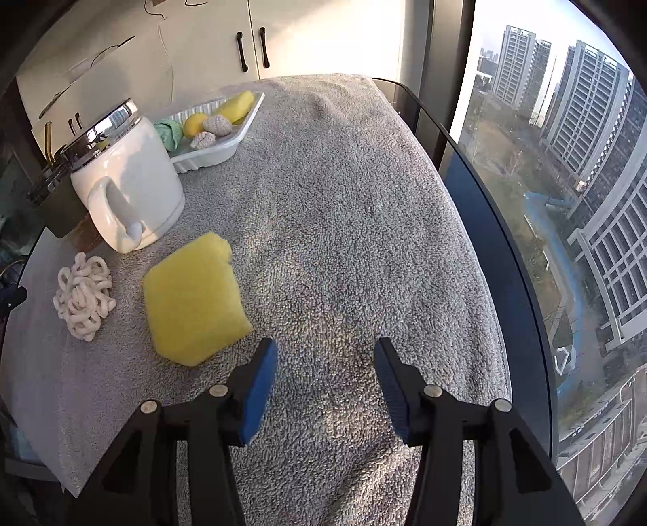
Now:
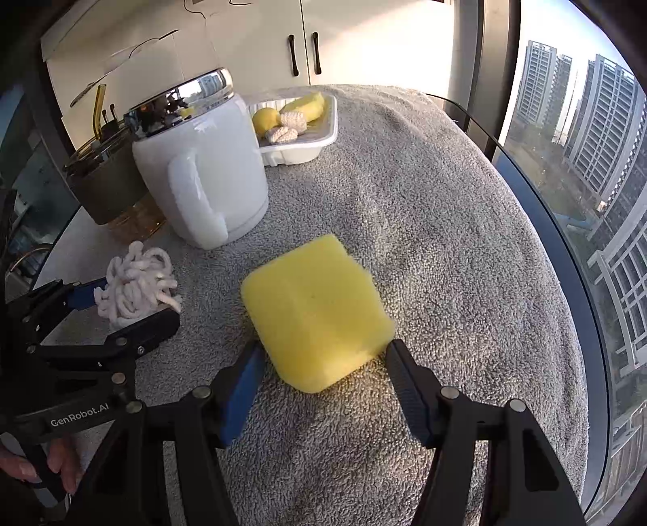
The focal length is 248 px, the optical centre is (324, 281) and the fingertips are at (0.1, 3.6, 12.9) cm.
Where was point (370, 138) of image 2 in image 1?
[289, 131]
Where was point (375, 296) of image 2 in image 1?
[232, 287]
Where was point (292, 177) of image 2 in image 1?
[207, 178]
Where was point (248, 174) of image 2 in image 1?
[159, 186]
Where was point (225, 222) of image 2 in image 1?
[142, 229]
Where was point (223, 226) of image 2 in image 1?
[138, 234]
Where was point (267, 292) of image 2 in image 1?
[154, 289]
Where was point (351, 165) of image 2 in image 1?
[260, 160]
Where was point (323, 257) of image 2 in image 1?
[192, 254]
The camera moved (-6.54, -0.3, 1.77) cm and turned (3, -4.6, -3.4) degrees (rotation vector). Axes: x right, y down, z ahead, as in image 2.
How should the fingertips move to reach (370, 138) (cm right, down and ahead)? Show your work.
Match in image 1: (289, 131)
Lens distortion: too large to triangulate
Depth ≈ 25.6 cm
Right of the camera ≈ 5.5 cm
Down from the camera ≈ -16.8 cm
From the fingertips = (right, down, depth) - fingertips = (5.5, -16.8, 25.6) - (0.1, 3.6, 12.9) = (5.4, -20.4, 12.7) cm
Between the fingers? no
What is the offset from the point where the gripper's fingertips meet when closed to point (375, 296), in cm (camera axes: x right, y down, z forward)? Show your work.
Match in image 1: (232, 287)
Lens distortion: small
With the camera's turn undone = (232, 287) rotated by (-3, 4.6, 3.4) degrees = (253, 295)
Parallax in x = 253 - 375 = -122 px
Pixels from centre = 253 - 324 = -71 px
Depth = (focal length · move right - pixels from centre · move ahead) / parallax = (248 · (-6.54) - (-71) · 1.77) / (-122) = (-1621.92 - (-125.67)) / (-122) = -1496.25 / (-122) = 12.3 cm
Right of the camera = (x - centre x) · depth / focal length = (375 - 324) · 12.3 / 248 = 2.5 cm
Down from the camera = (y - centre y) · depth / focal length = (296 - 281) · 12.3 / 248 = 0.7 cm
From the fingertips = (right, down, depth) - fingertips = (2.5, 0.7, 12.3) - (0.1, 3.6, 12.9) = (2.4, -2.9, -0.6) cm
Between the fingers? no
